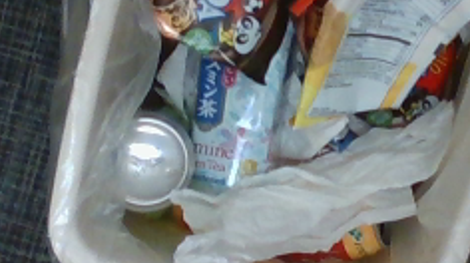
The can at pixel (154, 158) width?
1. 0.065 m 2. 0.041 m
2
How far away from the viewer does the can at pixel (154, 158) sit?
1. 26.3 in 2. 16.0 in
1
